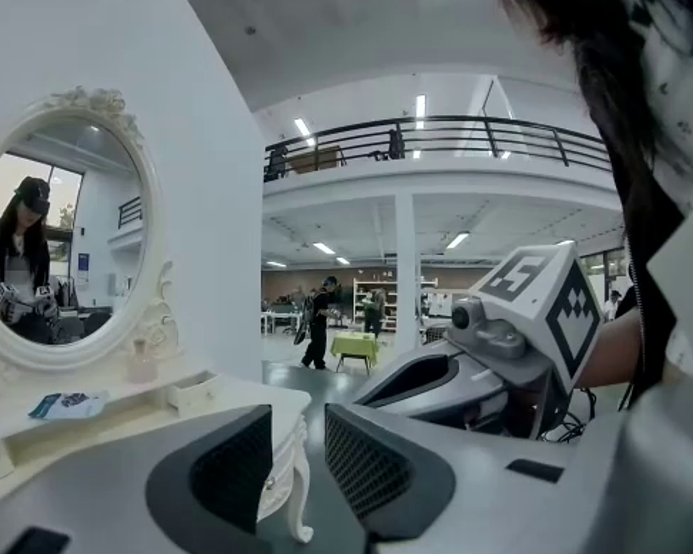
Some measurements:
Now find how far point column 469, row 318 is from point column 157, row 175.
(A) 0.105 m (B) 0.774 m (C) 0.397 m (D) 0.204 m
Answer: (B) 0.774 m
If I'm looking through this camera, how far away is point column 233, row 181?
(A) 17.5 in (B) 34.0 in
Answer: (B) 34.0 in
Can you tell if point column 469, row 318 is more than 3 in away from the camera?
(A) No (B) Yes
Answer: (B) Yes
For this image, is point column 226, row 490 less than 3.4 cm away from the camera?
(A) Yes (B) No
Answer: (B) No
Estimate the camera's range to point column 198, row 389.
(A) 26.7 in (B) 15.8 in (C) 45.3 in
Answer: (B) 15.8 in
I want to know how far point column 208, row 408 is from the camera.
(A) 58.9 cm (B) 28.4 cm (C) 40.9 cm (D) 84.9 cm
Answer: (C) 40.9 cm
